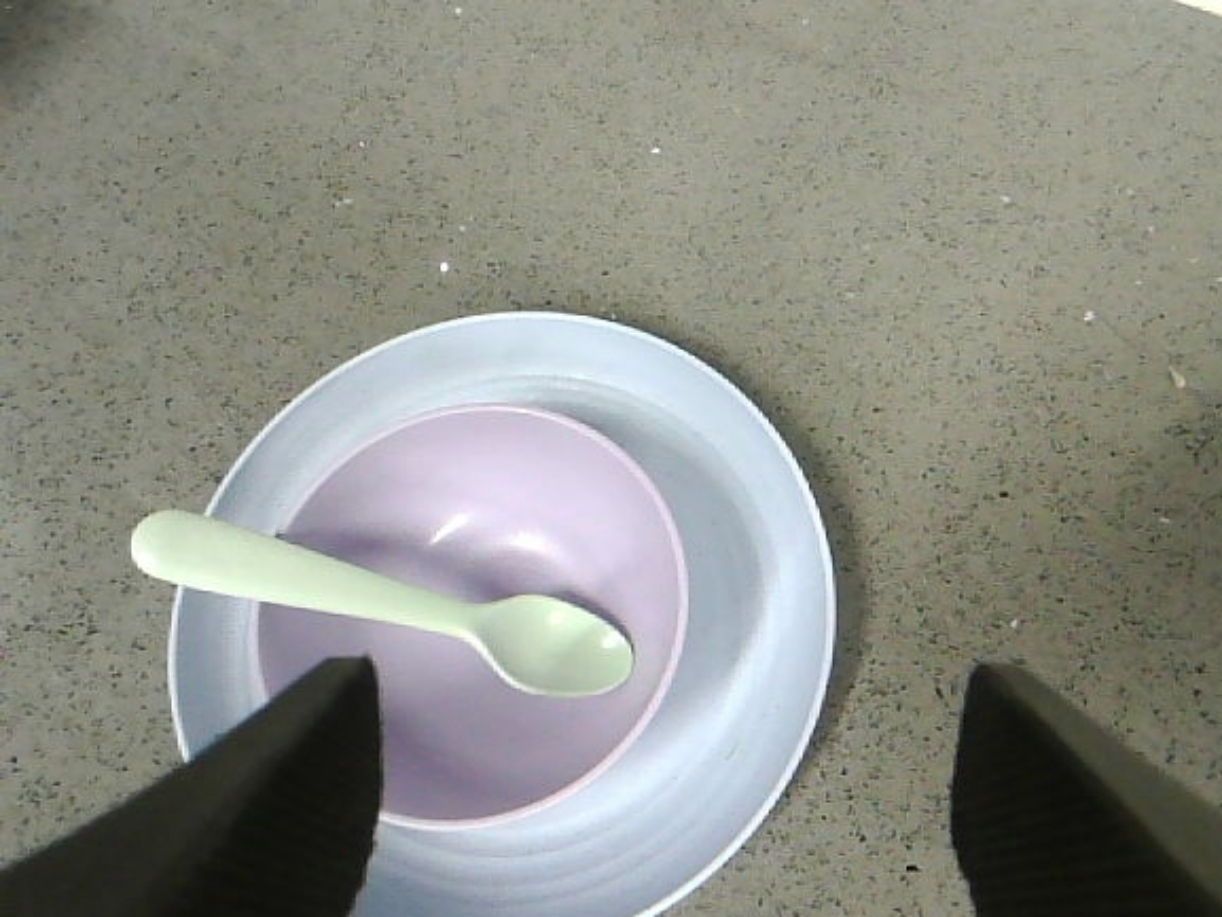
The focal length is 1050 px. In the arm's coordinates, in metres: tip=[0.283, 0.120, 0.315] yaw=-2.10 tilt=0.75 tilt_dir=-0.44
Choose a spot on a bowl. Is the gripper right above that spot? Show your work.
Bowl: pixel (473, 502)
Spot straight below the gripper: (718, 834)
Offset right in the image ≈ -0.088 m
Offset up in the image ≈ 0.112 m
Image right, in the arm's axes = (cos(yaw), sin(yaw)) = (cos(-2.10), sin(-2.10)) = (-0.505, -0.863)
Image up, in the arm's axes = (-sin(yaw), cos(yaw)) = (0.863, -0.505)
Move = offset right × image right + offset up × image up = -0.088 × (-0.505, -0.863) + 0.112 × (0.863, -0.505) = (0.141, 0.019) m
Target = tip + move = (0.283, 0.120) + (0.141, 0.019) = (0.424, 0.139) m
Distance to move = √(0.141² + 0.019²) = 0.142 m
Lined up (within 0.02 m)? 0.142 ≥ 0.02, so no
